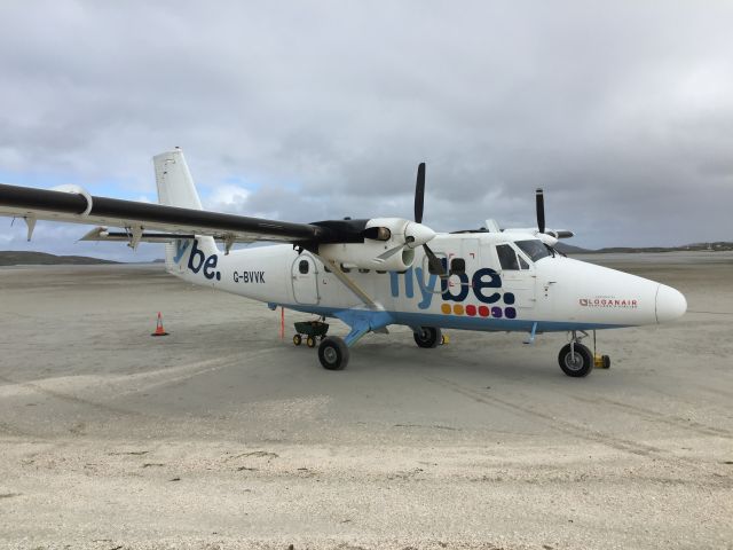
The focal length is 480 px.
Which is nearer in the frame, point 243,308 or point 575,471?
point 575,471

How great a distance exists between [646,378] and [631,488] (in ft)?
15.8

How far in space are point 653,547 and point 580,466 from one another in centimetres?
147

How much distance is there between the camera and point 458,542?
354cm

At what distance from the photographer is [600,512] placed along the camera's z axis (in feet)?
13.0

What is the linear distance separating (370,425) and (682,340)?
31.0 feet

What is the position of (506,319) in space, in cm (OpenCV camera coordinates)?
(262, 82, 898)

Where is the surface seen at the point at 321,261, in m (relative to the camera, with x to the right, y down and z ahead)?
(-1.04, -0.30, 11.05)

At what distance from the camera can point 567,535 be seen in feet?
11.8

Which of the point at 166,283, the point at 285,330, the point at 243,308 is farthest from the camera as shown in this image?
the point at 166,283

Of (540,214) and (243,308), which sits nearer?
(540,214)

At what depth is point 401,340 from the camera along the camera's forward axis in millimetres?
12930

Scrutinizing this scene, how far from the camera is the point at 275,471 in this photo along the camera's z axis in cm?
494

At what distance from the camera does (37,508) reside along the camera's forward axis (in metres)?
4.18

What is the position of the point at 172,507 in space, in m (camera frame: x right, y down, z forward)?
(-1.68, 2.01, 4.16)

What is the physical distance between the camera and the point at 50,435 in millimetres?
6176

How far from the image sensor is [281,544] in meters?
3.55

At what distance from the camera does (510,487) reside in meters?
4.47

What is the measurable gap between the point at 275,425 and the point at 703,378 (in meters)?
7.34

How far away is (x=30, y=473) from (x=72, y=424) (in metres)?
1.77

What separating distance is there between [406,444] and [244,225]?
16.0ft

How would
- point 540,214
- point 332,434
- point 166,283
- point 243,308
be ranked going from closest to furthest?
1. point 332,434
2. point 540,214
3. point 243,308
4. point 166,283

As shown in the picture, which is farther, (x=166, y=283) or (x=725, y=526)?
(x=166, y=283)
